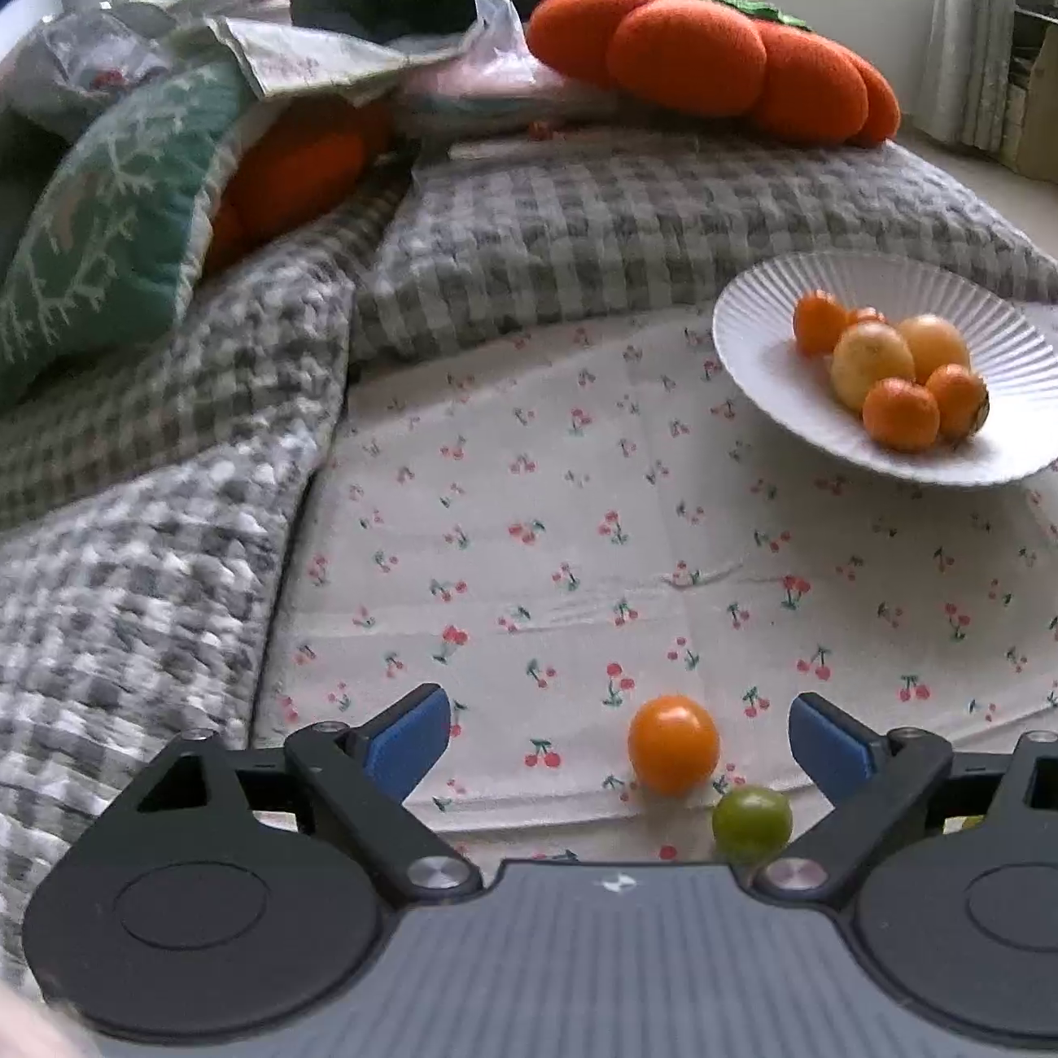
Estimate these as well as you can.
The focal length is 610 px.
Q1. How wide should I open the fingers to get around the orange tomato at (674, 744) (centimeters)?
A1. 3.2cm.

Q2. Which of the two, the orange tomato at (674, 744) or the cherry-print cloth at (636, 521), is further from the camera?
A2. The cherry-print cloth.

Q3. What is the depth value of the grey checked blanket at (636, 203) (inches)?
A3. 14.5in.

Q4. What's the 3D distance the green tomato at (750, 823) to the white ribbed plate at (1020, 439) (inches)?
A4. 9.1in.

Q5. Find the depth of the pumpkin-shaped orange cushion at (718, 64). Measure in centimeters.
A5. 35.1cm.

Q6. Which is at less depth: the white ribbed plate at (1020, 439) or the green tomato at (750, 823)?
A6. The green tomato.

